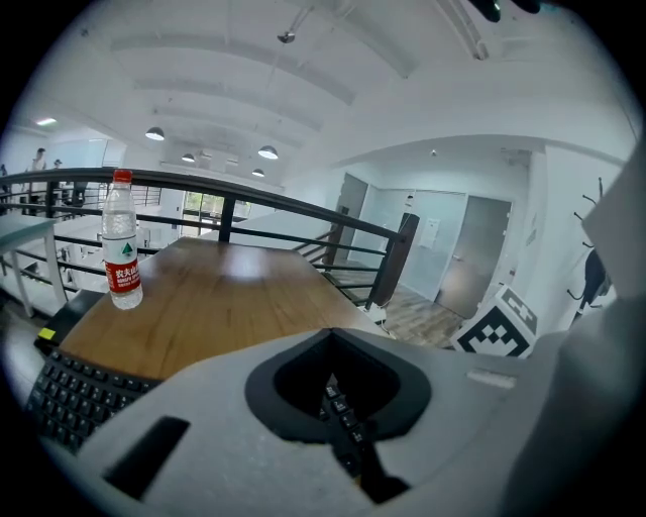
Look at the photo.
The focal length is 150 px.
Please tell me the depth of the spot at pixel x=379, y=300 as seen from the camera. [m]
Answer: 1.80 meters
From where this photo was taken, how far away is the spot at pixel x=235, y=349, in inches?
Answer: 7 inches
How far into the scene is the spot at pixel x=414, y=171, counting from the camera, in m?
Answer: 3.19 meters
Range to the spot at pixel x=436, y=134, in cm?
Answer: 120 centimeters
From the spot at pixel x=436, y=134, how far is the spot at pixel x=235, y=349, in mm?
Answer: 2231 millimeters
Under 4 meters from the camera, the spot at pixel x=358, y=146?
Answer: Yes
